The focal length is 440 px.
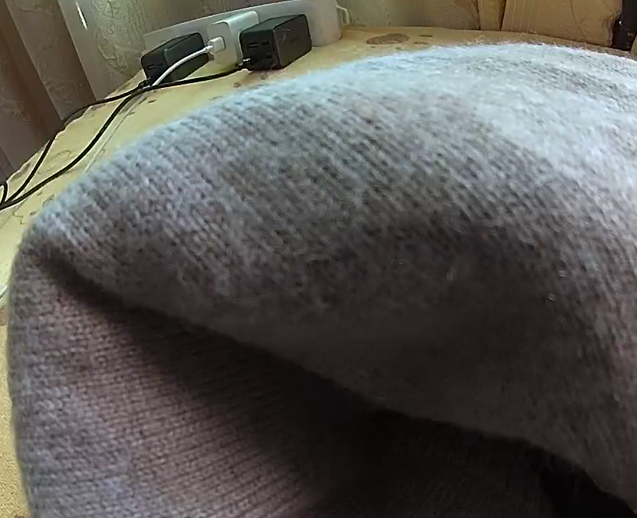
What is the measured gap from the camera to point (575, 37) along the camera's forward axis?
0.327m

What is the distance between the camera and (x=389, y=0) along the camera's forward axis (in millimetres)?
407

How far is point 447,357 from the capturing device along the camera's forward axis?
51 mm

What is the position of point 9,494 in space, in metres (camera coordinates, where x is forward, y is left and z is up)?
(0.125, 0.127, -0.088)

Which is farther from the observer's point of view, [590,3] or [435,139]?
[590,3]

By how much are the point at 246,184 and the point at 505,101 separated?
0.035 meters

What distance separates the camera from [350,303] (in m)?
0.048

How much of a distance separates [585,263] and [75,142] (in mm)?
458

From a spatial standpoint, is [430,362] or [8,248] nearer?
[430,362]

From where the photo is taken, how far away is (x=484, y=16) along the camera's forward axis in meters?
0.366

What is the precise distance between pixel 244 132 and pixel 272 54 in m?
0.355

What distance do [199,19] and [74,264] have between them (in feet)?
1.596

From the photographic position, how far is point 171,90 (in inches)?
16.29

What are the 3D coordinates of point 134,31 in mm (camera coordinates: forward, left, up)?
(509, 252, 319)

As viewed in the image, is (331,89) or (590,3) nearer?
(331,89)

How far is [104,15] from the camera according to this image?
0.472 meters

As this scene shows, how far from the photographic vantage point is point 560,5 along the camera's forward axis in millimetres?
308
